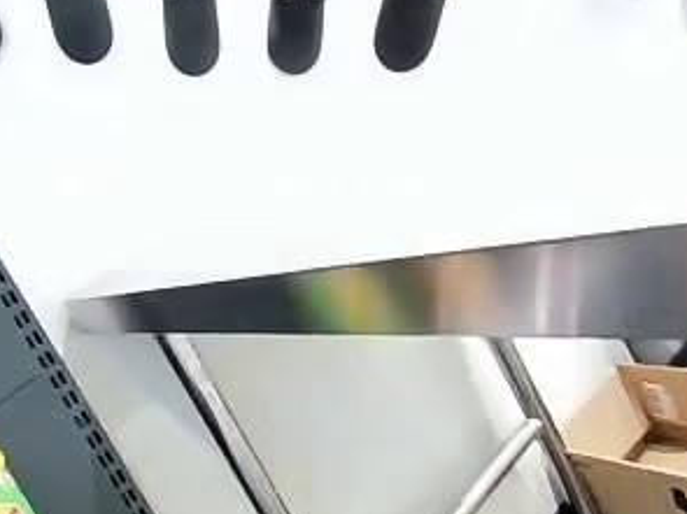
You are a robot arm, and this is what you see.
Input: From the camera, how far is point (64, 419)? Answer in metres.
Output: 0.661 m.
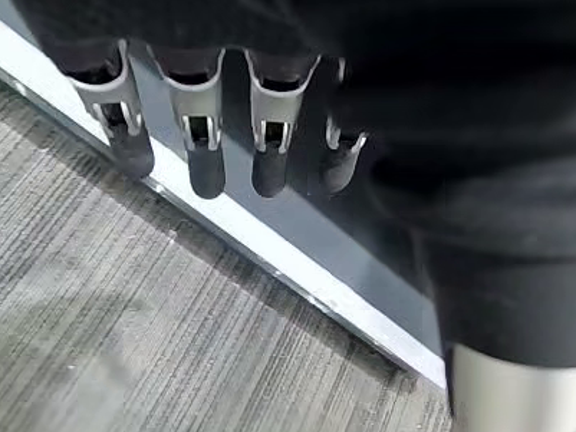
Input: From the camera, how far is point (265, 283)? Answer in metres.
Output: 0.629 m.
